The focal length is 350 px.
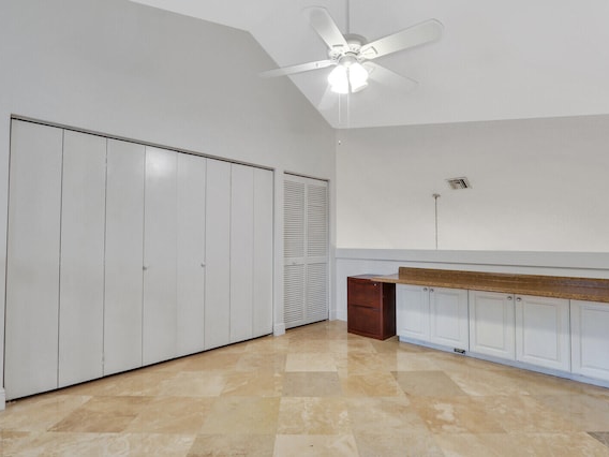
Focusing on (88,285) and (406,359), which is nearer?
(88,285)

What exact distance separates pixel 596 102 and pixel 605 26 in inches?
31.5

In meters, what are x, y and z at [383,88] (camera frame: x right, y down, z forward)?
(0.92, -1.64, 4.10)

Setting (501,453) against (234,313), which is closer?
(501,453)

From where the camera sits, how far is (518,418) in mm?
2439

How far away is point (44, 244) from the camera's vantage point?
2737mm

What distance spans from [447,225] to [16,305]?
4747mm

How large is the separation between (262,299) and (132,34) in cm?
314

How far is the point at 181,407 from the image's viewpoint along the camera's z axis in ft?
8.47

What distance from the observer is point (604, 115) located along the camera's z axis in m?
3.41

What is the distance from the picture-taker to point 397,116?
14.6ft

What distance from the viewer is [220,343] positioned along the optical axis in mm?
3950

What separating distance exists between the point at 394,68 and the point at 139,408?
157 inches

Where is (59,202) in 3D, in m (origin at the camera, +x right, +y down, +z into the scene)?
(-2.01, -0.22, 2.81)

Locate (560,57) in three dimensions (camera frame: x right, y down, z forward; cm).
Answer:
(222, -149, 309)

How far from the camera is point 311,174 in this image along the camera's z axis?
197 inches

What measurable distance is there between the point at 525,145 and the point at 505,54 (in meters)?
1.12

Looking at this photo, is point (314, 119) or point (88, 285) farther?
point (314, 119)

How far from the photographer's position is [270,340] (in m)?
4.27

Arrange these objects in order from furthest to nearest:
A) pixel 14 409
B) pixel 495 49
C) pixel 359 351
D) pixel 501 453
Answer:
pixel 359 351 → pixel 495 49 → pixel 14 409 → pixel 501 453

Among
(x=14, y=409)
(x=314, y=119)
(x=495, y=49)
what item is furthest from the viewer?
(x=314, y=119)

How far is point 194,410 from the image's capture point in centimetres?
254

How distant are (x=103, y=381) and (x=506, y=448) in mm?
3101
